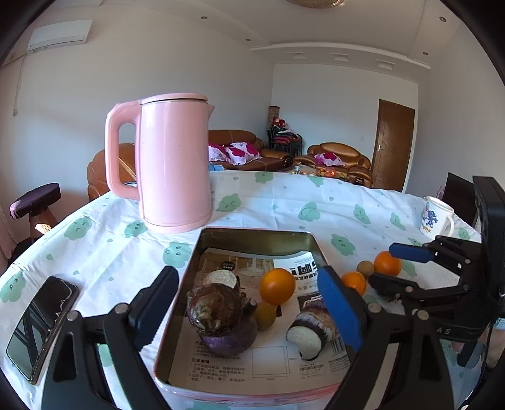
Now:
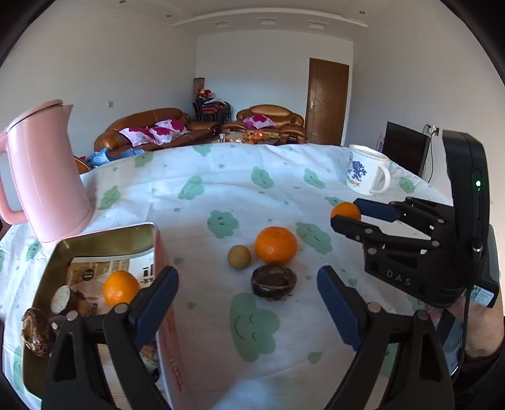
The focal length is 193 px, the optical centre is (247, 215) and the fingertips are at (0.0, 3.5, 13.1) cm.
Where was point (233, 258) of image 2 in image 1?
[364, 269]
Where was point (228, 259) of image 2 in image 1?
[358, 270]
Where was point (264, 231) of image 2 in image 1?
[383, 252]
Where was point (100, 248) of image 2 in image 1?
[243, 245]
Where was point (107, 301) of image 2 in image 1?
[261, 292]
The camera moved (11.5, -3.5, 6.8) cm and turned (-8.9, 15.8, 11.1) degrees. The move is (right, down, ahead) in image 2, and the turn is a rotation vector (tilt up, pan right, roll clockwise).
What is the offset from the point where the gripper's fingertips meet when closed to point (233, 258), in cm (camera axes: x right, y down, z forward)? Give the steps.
In image 1: (364, 269)
Lens distortion: too large to triangulate
Estimated depth ~ 19.8 cm
Right of the camera = (x - centre x) * depth / focal length = (233 - 247) * 19.8 / 193 = -1.4 cm
Down from the camera = (y - centre y) * depth / focal length = (258 - 215) * 19.8 / 193 = 4.4 cm
Offset = (right, down, depth) - fingertips = (-1.4, 4.4, 19.8) - (0.0, 3.5, 13.1) = (-1.4, 0.9, 6.7) cm
Between the fingers? no
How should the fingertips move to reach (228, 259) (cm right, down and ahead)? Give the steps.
In image 1: (358, 270)
Lens distortion: too large to triangulate
Estimated depth ~ 20.2 cm
Right of the camera = (x - centre x) * depth / focal length = (228 - 247) * 20.2 / 193 = -2.0 cm
Down from the camera = (y - centre y) * depth / focal length = (259 - 215) * 20.2 / 193 = 4.6 cm
Offset = (right, down, depth) - fingertips = (-2.0, 4.6, 20.2) - (0.0, 3.5, 13.1) = (-2.0, 1.1, 7.1) cm
Between the fingers? no
